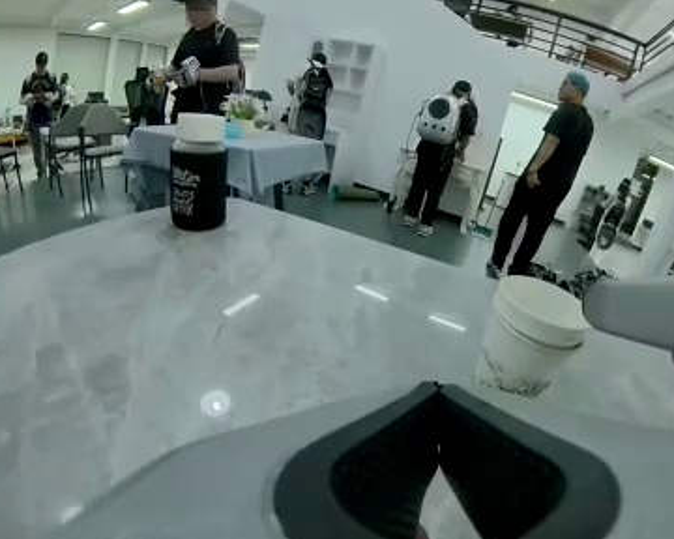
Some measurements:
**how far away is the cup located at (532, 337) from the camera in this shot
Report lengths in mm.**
143 millimetres

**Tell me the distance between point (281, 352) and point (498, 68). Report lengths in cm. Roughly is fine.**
380 centimetres

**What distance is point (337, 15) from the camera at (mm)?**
3025 millimetres

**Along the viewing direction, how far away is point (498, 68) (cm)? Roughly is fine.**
248 centimetres

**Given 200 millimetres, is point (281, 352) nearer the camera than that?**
No

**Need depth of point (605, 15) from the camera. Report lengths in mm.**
3201 millimetres

